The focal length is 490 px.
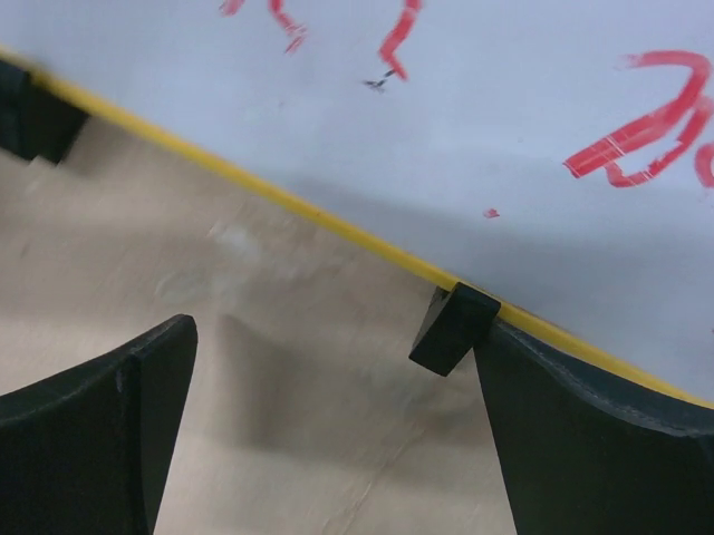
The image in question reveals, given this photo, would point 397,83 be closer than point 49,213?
Yes

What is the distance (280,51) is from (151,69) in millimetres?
42

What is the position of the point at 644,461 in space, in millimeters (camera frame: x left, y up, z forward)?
(-40, -27, 68)

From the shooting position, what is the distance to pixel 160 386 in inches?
4.61

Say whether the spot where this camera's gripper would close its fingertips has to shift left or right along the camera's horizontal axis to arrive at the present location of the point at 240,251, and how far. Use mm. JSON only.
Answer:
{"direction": "left", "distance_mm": 33}

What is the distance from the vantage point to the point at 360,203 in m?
0.16

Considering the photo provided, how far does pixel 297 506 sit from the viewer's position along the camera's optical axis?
16.1 cm

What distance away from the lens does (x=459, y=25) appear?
14.3cm

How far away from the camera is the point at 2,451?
2.45 inches

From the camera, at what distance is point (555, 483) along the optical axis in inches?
3.80

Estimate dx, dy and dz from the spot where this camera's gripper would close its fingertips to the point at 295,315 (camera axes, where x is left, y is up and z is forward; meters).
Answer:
(0.014, 0.001, 0.016)

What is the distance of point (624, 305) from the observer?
0.511ft

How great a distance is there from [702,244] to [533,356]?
85mm

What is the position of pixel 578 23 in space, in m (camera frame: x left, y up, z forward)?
(-0.063, 0.069, 0.140)

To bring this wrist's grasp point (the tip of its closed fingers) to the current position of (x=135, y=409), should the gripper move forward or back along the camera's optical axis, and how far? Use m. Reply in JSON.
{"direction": "back", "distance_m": 0.046}

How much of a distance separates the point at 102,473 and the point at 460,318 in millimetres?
96

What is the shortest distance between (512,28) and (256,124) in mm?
82

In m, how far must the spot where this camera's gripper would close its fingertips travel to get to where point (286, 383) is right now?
0.03

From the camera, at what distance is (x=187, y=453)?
0.16 m

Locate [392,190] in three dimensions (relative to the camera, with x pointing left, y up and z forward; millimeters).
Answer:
(-11, 24, 155)

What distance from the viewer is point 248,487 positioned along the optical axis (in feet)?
0.53

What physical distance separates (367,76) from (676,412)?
0.12 m

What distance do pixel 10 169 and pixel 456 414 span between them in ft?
0.59
